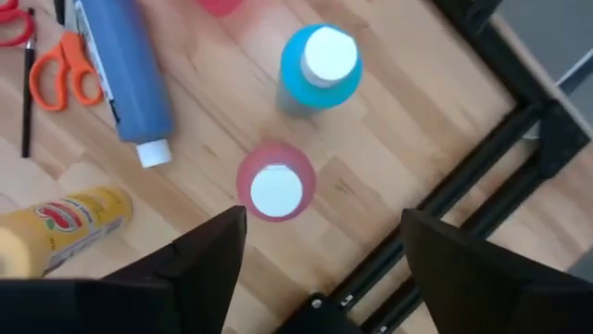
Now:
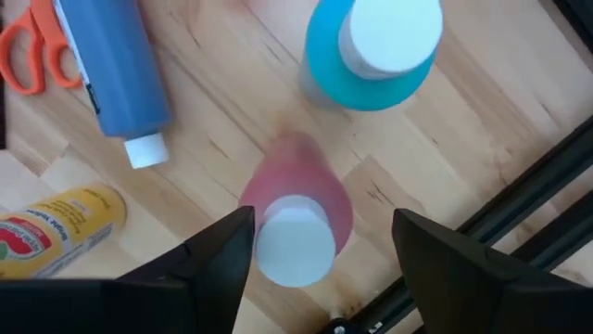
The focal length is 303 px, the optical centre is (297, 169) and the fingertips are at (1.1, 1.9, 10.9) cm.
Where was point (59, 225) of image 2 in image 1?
[86, 211]
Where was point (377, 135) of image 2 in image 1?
[340, 139]
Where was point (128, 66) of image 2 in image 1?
[144, 85]
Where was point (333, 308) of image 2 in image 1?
[311, 288]
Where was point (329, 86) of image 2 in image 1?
[296, 94]
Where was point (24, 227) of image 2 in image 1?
[62, 209]
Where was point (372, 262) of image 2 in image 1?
[343, 246]
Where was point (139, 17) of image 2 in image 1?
[152, 49]
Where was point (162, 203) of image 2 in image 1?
[164, 201]
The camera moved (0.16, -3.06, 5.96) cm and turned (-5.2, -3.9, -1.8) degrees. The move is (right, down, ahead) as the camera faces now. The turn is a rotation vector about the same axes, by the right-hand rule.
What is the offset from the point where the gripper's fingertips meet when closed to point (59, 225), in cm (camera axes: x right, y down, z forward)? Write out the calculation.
Match in image 1: (86, 211)
Lens distortion: small
Corrected for the turn = (86, 211) rotated by (5.2, 3.9, 1.8) degrees = (116, 176)
Parallax in x = 116 − 59 = 57 px
Pixels from centre = 116 − 297 = -181 px
Depth = (focal length × move right − pixels from centre × move ahead) ÷ parallax = (303 × 0.16 − (-181) × 5.96) ÷ 57 = (48.48 − (-1078.76)) ÷ 57 = 1127.24 ÷ 57 = 19.8 cm
Right of the camera ≈ -15.8 cm
Down from the camera ≈ 3.7 cm
Offset = (right, down, depth) − fingertips = (-15.8, 3.7, 19.8) − (1.1, 1.9, 10.9) = (-16.9, 1.8, 8.9) cm
Between the fingers? no
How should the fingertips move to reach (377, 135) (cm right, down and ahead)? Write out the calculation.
Match in image 1: (340, 139)
Lens distortion: small
Corrected for the turn = (340, 139) rotated by (5.2, 3.9, 1.8) degrees = (363, 112)
Parallax in y = 112 − 135 = -23 px
Pixels from centre = 112 − 169 = -57 px
Depth = (focal length × move down − pixels from centre × move ahead) ÷ parallax = (303 × (-3.06) − (-57) × 5.96) ÷ (-23) = (-927.18 − (-339.72)) ÷ (-23) = -587.46 ÷ (-23) = 25.5 cm
Right of the camera = (x − centre x) × depth ÷ focal length = (377 − 297) × 25.5 ÷ 303 = 6.7 cm
Down from the camera = (y − centre y) × depth ÷ focal length = (135 − 169) × 25.5 ÷ 303 = -2.9 cm
Offset = (right, down, depth) − fingertips = (6.7, -2.9, 25.5) − (1.1, 1.9, 10.9) = (5.6, -4.8, 14.6) cm
Between the fingers? no
